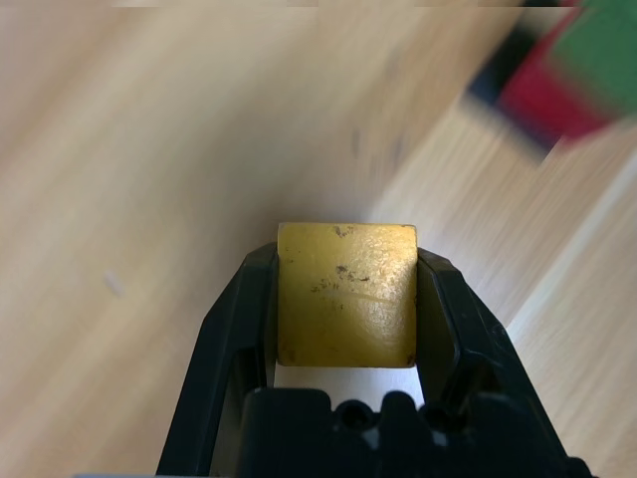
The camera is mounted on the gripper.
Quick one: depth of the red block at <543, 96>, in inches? 5.9 inches.
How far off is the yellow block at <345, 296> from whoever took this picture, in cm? 10.6 centimetres.
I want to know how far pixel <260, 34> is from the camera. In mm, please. 168 millimetres.
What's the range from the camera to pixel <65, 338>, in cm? 16.1 centimetres.
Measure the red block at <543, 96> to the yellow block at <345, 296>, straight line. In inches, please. 4.5 inches.
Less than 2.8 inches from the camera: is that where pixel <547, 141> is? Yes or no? No.
